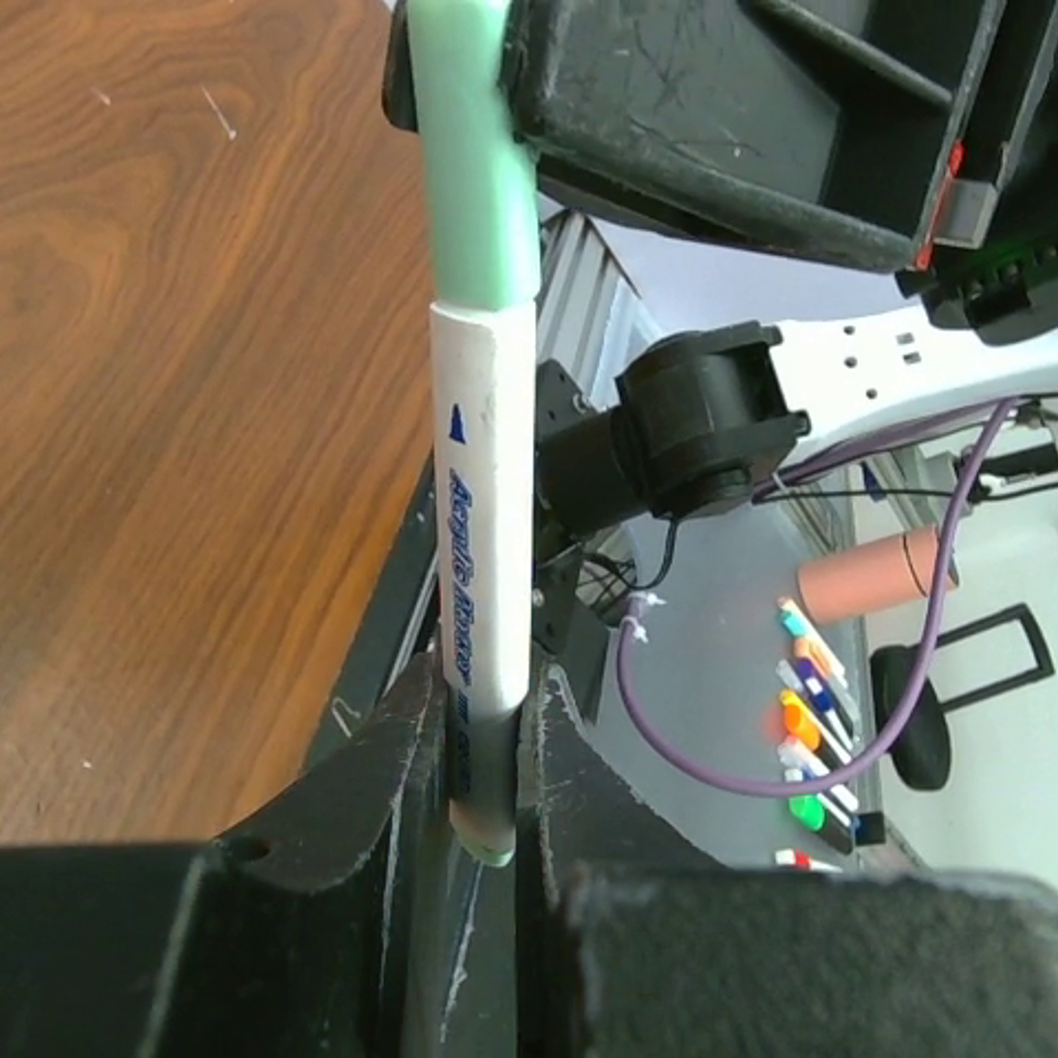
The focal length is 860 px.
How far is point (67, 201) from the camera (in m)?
0.311
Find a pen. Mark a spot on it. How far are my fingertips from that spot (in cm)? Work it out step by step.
Where the fingertips would meet: pixel (488, 678), depth ≈ 14.8 cm
Pen: pixel (481, 177), depth ≈ 8.8 cm
Ahead = object depth − fingertip depth = 8.8 − 14.8 = -6.0 cm
Right of the fingertips ≈ 0.3 cm
Down from the fingertips ≈ -6.1 cm
Distance = √(ahead² + right² + down²) = √((-6.0)² + 0.3² + (-6.1)²) = 8.6 cm
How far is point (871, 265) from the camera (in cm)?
12.7
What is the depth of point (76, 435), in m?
0.286
